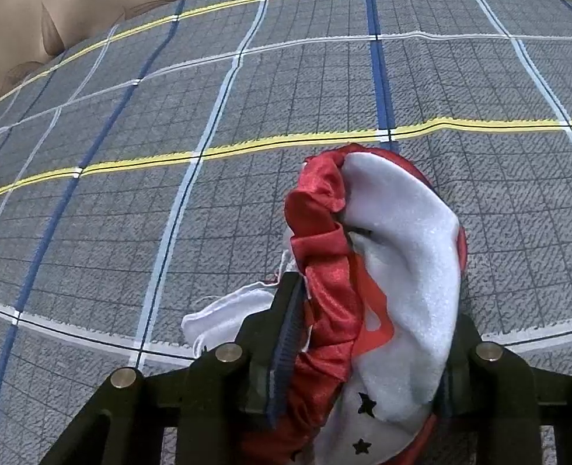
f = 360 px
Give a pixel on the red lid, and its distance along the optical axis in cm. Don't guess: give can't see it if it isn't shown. can't see it
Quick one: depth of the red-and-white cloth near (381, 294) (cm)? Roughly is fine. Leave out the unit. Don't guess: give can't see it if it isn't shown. 9
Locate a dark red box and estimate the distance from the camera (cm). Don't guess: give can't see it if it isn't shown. can't see it
